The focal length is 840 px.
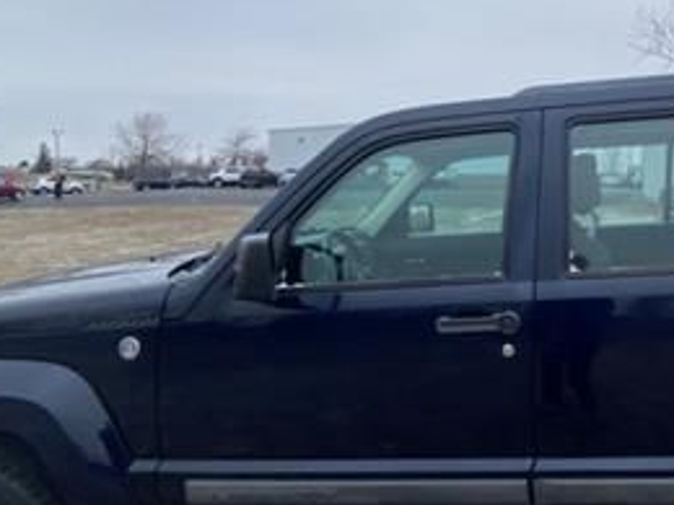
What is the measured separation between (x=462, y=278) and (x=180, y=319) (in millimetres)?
908

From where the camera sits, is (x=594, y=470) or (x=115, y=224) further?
(x=115, y=224)

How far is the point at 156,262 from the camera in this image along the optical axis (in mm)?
3758

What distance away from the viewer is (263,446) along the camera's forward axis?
109 inches

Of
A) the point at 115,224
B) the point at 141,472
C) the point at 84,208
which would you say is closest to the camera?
the point at 141,472

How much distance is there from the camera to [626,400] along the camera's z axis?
241cm

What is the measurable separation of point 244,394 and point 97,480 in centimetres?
54

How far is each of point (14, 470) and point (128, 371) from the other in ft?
1.72

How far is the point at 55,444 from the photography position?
292cm

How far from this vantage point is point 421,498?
2610mm

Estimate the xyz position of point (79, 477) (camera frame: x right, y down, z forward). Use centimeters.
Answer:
(-78, 70, 291)

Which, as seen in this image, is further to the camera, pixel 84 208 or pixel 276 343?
pixel 84 208

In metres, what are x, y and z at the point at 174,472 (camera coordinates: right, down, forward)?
(-0.48, 0.69, 2.85)

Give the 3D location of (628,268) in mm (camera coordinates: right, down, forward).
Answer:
(888, 51, 2435)

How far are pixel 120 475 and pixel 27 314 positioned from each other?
620 millimetres

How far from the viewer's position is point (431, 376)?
2.58 meters

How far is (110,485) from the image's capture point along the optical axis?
2894mm

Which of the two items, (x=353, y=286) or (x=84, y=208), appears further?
(x=84, y=208)

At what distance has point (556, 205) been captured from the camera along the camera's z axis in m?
2.52

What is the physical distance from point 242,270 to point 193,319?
298 millimetres

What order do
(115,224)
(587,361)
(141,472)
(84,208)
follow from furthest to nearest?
(84,208) → (115,224) → (141,472) → (587,361)

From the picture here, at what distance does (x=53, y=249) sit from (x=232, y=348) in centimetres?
1744

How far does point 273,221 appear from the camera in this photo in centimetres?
279
